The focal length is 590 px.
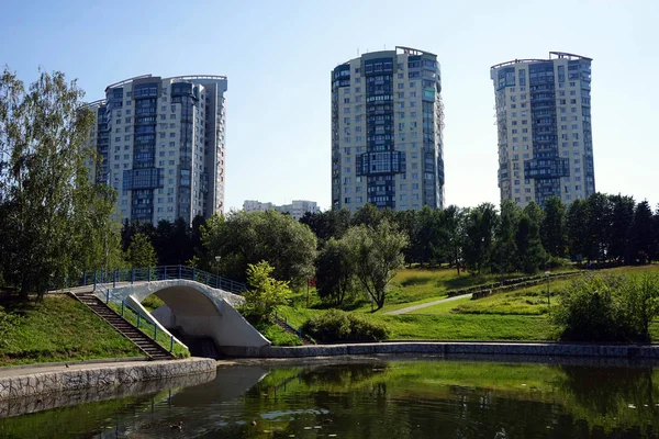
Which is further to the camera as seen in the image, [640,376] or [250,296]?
[250,296]

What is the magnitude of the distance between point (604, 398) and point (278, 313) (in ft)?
78.9

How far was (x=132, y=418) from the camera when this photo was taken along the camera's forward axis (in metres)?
17.8

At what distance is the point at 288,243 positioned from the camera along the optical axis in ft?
182

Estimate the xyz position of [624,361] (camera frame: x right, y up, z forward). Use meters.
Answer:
(17.11, -8.25, 34.28)

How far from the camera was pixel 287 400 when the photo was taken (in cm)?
2133

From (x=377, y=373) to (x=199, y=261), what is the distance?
41.2 meters

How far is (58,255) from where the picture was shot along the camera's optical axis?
1138 inches

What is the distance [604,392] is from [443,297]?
1517 inches

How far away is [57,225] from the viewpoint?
2902cm

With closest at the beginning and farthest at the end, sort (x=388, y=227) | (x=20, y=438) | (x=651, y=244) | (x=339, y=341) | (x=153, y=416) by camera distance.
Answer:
(x=20, y=438), (x=153, y=416), (x=339, y=341), (x=388, y=227), (x=651, y=244)

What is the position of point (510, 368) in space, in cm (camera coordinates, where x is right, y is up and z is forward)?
(963, -793, 3150)

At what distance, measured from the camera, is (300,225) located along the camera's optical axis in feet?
190

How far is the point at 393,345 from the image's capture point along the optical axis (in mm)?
38781

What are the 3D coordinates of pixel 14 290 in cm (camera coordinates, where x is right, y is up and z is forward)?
(-1602, -361, 3009)

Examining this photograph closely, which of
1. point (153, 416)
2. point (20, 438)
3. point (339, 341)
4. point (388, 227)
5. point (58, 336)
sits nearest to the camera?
point (20, 438)

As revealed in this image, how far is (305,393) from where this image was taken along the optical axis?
22.9 metres

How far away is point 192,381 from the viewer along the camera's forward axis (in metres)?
26.3

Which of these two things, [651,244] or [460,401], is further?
[651,244]

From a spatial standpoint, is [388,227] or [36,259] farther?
[388,227]

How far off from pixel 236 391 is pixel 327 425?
755cm

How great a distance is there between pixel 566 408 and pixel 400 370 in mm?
11539

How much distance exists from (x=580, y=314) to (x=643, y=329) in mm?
3944
